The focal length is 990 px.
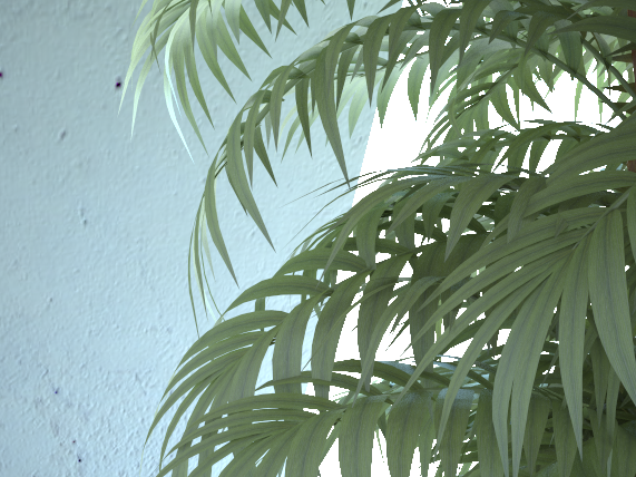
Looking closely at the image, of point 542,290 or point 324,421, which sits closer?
point 542,290

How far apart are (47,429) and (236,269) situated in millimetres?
505

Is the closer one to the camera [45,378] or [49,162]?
[49,162]

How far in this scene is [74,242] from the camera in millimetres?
1597

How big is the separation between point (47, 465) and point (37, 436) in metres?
0.09

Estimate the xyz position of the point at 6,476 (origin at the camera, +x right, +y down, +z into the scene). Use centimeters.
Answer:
(-61, 47, 192)

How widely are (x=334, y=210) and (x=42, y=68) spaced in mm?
545

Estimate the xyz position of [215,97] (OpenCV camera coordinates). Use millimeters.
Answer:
(-154, -211, 1490)

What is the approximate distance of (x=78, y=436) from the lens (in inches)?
74.6

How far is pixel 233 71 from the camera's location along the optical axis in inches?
57.8

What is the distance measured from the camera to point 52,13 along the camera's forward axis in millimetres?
1343

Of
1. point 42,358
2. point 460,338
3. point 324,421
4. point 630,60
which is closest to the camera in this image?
point 324,421

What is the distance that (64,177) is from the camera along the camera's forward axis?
4.96 ft

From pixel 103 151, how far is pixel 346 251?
3.29ft

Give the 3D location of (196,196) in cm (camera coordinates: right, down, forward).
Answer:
(-20, -7, 160)

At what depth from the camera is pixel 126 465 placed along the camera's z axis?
198 cm

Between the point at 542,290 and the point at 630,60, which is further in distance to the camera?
the point at 630,60

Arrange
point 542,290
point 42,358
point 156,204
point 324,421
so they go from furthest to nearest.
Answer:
1. point 42,358
2. point 156,204
3. point 324,421
4. point 542,290

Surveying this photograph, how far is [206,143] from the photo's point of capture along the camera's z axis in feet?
5.05

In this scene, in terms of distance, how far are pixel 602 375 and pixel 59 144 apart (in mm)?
1122

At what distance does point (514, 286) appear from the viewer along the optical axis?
439 mm

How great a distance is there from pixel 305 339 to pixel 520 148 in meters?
1.16

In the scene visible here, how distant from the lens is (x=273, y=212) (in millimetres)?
1660
